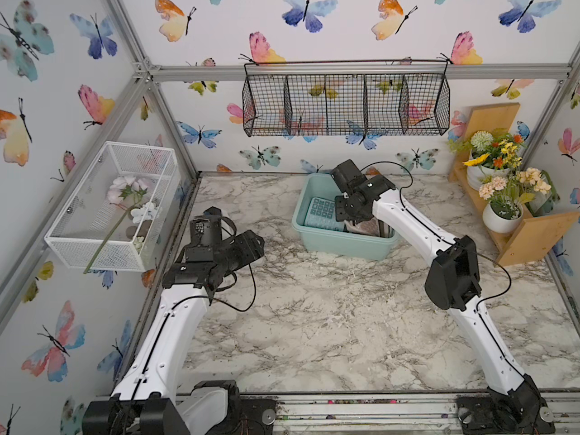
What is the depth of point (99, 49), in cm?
81.1
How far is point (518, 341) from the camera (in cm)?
86.2
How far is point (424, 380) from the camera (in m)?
0.81
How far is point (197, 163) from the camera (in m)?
1.24
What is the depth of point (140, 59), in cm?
91.1
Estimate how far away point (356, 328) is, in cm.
88.5
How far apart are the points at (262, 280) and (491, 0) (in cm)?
94.2
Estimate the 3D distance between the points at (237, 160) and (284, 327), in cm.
63.0
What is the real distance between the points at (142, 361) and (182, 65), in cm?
80.9
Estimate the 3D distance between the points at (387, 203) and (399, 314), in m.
0.36
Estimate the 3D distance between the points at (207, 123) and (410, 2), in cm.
70.1
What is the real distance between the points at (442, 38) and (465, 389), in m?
0.89
